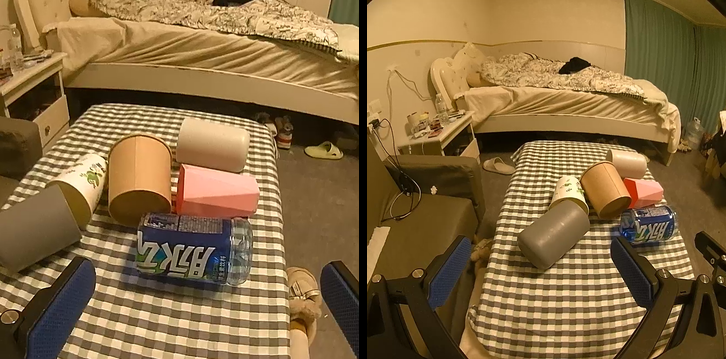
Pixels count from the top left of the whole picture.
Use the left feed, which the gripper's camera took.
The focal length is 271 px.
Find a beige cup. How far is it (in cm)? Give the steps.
Position in the image: (212, 145)
Endpoints: (177, 138), (248, 151)
Size in the image = sqrt((248 - 177)**2 + (151 - 138)**2) = 72 px
True size ~ 10.3 cm
Depth = focal length * true size / size in the image = 271 * 10.3 / 72 = 38.8 cm
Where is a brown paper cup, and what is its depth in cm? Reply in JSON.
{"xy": [139, 179], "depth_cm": 28.4}
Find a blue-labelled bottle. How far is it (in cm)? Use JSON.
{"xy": [194, 250], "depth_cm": 23.9}
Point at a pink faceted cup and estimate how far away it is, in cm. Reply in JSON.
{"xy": [216, 190], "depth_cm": 31.3}
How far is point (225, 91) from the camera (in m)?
1.240
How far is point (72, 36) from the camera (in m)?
1.113
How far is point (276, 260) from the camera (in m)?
0.307
